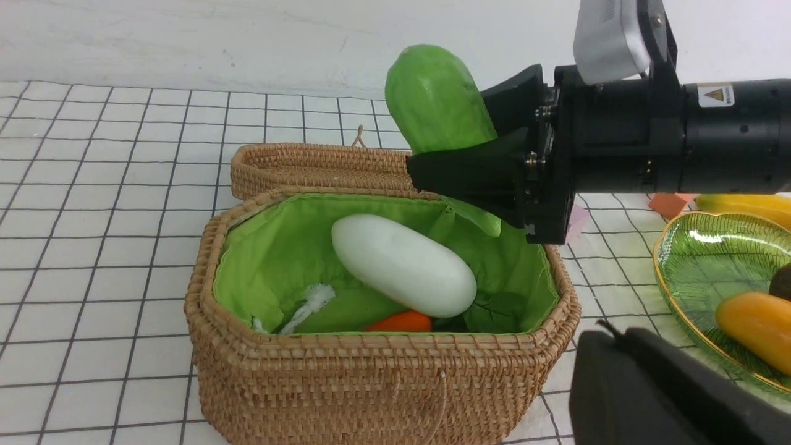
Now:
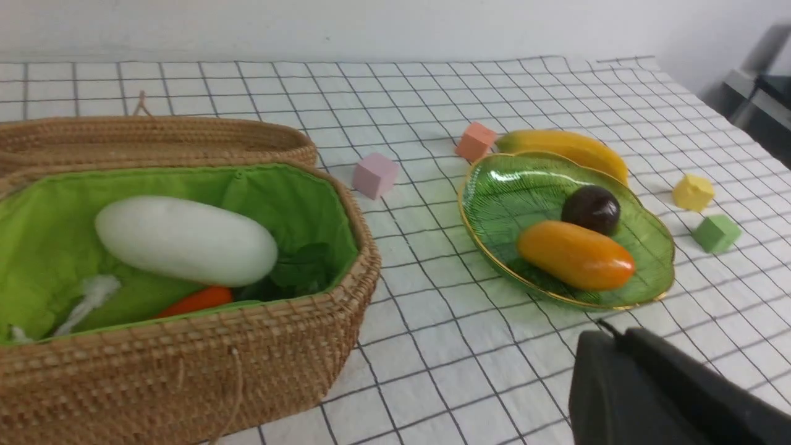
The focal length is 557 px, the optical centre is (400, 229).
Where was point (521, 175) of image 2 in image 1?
[724, 239]
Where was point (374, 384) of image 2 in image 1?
[555, 436]
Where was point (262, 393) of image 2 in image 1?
[455, 420]
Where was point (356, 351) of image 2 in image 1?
[538, 398]
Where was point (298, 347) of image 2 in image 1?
[496, 382]
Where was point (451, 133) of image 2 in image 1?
hidden
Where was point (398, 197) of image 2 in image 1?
[585, 246]
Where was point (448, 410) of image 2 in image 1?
out of view
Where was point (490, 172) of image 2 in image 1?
[689, 231]
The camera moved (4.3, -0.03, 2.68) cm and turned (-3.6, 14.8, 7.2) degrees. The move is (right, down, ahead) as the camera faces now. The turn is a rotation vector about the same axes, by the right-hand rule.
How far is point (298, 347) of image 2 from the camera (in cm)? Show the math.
In image 1: (496, 382)
Lens distortion: small
Without the rotation = (496, 382) rotated by (3.6, -14.8, -7.2) degrees = (367, 339)
Shift in x = 367 - 298 = 69 px
Pixels from centre = 367 - 400 = -33 px
Depth = (focal length · move right - pixels from centre · move ahead) / shift = (557 · 4.3 - (-33) · 2.68) / 69 = (2395.1 - (-88.44)) / 69 = 2483.54 / 69 = 36.0 cm
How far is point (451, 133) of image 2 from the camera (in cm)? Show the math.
In image 1: hidden, so can't triangulate
Depth by eye ≈ 78.5 cm
